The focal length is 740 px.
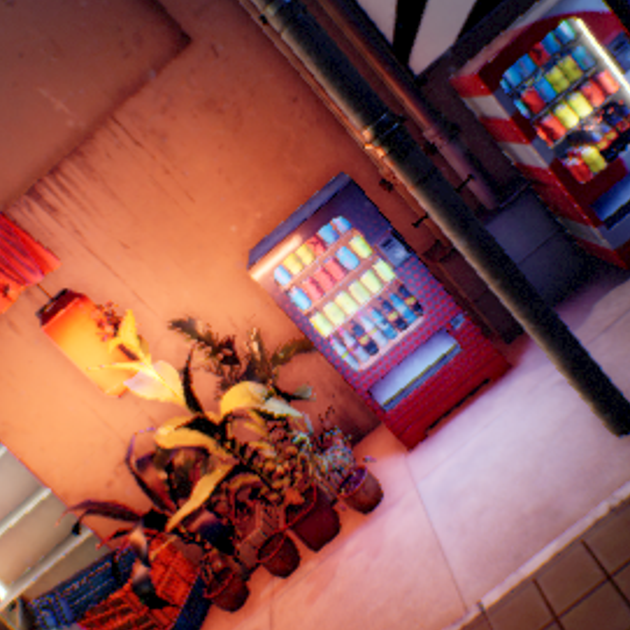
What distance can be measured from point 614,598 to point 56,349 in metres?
5.00

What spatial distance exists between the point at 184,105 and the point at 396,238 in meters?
2.21

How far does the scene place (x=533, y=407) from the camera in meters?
5.60

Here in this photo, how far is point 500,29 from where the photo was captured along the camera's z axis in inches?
249

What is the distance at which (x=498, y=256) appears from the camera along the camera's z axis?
4.32 metres

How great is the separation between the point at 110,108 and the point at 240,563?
4.03m

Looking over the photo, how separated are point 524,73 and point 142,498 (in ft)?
16.9

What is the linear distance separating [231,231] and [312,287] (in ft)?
3.53

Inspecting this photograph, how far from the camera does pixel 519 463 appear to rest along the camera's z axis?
522 centimetres

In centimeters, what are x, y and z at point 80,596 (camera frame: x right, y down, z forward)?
(-189, 223, 624)

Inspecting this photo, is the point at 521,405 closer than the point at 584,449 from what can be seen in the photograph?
No

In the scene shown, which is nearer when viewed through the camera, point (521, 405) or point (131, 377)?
point (521, 405)

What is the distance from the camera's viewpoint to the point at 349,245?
260 inches

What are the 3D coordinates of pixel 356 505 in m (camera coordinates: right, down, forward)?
(0.33, 1.48, 6.08)

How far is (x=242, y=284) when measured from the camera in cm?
680

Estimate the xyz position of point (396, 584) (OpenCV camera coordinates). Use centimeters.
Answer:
(55, 177, 517)

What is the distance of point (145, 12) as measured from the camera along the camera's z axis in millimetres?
6368

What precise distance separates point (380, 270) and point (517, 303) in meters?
1.80

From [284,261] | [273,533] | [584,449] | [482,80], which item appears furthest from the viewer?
[273,533]

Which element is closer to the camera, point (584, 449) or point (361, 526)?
point (584, 449)

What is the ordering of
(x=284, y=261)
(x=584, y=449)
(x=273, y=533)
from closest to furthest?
(x=584, y=449)
(x=284, y=261)
(x=273, y=533)

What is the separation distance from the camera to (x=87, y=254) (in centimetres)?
663

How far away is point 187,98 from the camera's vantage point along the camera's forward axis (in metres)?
6.32
